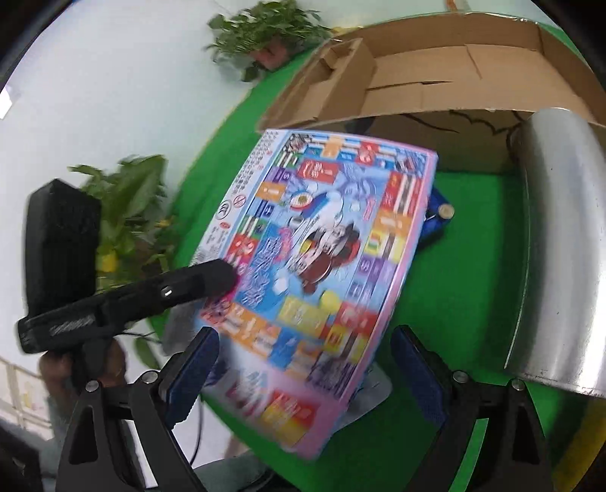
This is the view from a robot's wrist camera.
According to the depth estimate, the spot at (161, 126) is 62.9 centimeters from the camera.
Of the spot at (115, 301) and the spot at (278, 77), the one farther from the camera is the spot at (278, 77).
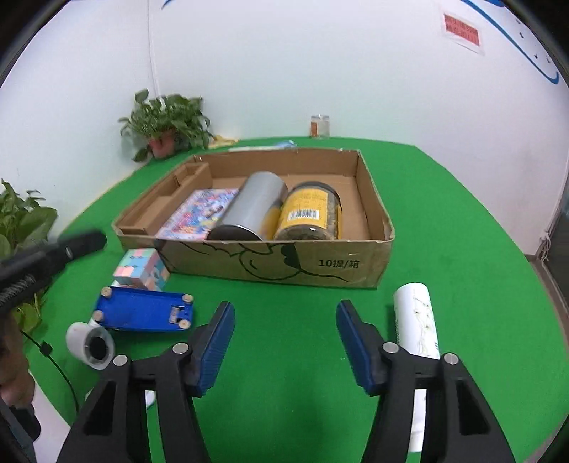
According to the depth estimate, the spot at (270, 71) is 79.0 centimeters from the camera.
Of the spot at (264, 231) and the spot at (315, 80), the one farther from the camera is the spot at (315, 80).
